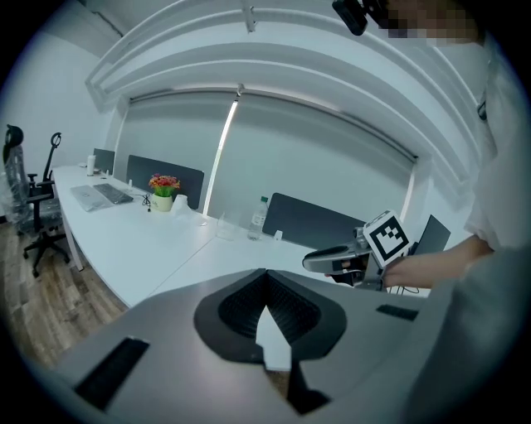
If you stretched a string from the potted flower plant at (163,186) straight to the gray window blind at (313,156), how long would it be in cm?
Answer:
It's about 98.4 cm.
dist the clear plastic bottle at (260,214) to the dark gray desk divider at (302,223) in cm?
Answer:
It comes to 24.6 cm.
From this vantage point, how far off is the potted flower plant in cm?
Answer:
I'd say 55.0 cm.
